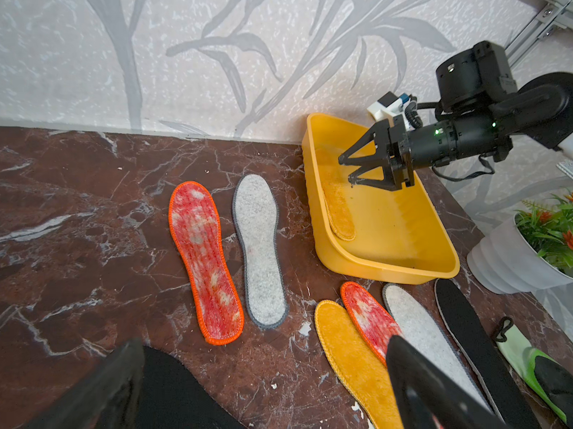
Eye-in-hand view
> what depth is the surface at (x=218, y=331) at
~28.4 cm
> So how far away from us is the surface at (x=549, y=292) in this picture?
~59.3 cm
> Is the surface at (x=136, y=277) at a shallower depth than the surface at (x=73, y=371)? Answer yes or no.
no
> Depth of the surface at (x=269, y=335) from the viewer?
~31.2 cm
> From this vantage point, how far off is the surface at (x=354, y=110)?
~61.3 cm
